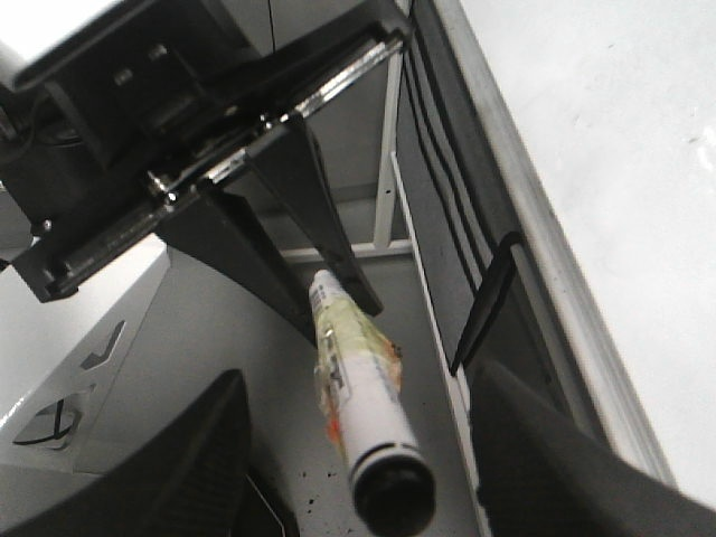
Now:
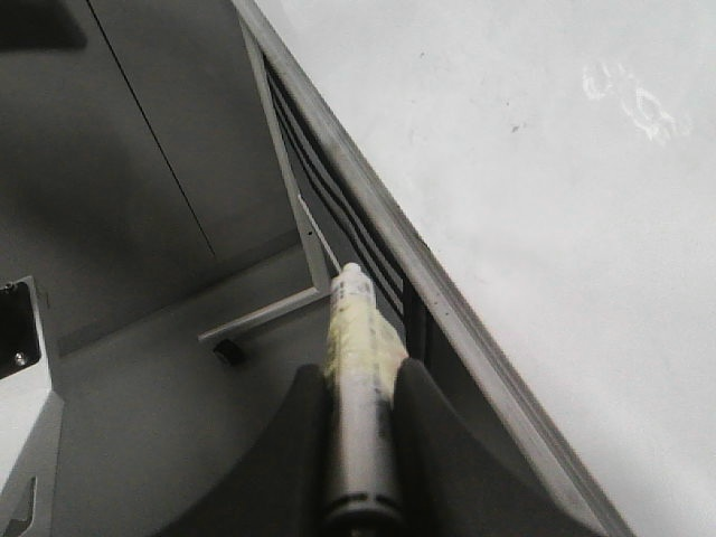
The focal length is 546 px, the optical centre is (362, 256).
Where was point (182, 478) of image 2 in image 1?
[201, 378]
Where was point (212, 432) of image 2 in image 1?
[238, 346]
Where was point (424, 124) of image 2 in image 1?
[593, 112]
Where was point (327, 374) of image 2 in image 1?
on the gripper
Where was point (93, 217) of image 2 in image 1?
hidden
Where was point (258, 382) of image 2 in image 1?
hidden
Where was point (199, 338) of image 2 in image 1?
hidden
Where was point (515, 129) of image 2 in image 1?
[692, 140]
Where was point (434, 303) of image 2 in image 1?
[552, 279]
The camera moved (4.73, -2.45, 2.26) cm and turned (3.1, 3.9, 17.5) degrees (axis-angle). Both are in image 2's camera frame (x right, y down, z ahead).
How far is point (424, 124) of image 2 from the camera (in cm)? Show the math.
Same point in image 1: (593, 112)
Lens distortion: small
With the camera's turn undone = (593, 112) rotated by (-3.1, -3.9, -17.5) degrees = (501, 91)
Parallax in x = 501 - 424 = 77 px
Pixels from centre = 501 - 362 = 139 px
Depth = (focal length * move right - pixels from centre * move ahead) / parallax = (546 * 4.73 - 139 * 2.26) / 77 = (2582.58 - 314.14) / 77 = 2268.44 / 77 = 29.5 cm
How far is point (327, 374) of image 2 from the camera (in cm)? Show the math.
Same point in image 1: it moves with the camera, so can't triangulate
Depth: about 10.8 cm
